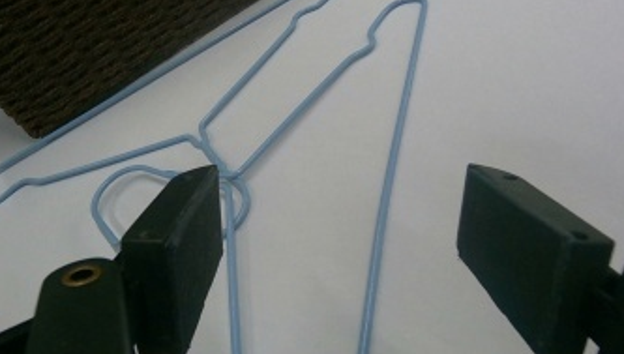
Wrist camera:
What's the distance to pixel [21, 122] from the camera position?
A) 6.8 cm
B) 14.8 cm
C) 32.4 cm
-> C) 32.4 cm
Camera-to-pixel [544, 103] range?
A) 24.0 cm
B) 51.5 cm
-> A) 24.0 cm
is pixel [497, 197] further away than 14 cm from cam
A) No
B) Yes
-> A) No
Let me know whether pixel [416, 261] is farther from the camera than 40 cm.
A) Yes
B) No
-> B) No
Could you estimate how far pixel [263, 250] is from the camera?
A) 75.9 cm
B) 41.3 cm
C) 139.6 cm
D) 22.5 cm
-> D) 22.5 cm
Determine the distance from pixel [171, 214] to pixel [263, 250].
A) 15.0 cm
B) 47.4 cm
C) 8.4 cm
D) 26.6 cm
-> A) 15.0 cm
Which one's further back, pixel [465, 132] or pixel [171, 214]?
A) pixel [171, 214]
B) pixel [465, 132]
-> B) pixel [465, 132]
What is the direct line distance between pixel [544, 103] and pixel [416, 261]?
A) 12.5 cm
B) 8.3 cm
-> A) 12.5 cm
